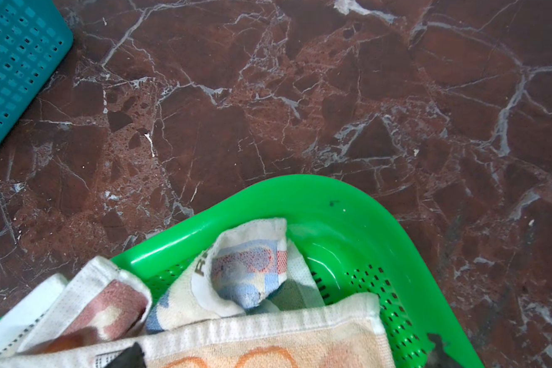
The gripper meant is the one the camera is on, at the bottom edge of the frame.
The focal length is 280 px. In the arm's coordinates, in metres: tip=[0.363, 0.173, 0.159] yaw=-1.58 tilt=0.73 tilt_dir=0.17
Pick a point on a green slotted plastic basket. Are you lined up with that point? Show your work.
Green slotted plastic basket: at (357, 249)
Going straight down, the gripper lands at: (301, 315)
Gap right in the image ≈ 0.039 m
Gap up in the image ≈ 0.041 m
Image right, in the arm's axes = (cos(yaw), sin(yaw)) = (cos(-1.58), sin(-1.58)) = (-0.009, -1.000)
Image up, in the arm's axes = (-sin(yaw), cos(yaw)) = (1.000, -0.009)
Move = gap right · image right + gap up · image up = 0.039 · (-0.009, -1.000) + 0.041 · (1.000, -0.009) = (0.041, -0.039) m
Goal = tip + move = (0.363, 0.173) + (0.041, -0.039) = (0.404, 0.134) m
Distance to move = √(0.041² + (-0.039)²) = 0.057 m
Lined up (within 0.02 m)? 0.057 ≥ 0.02, so no
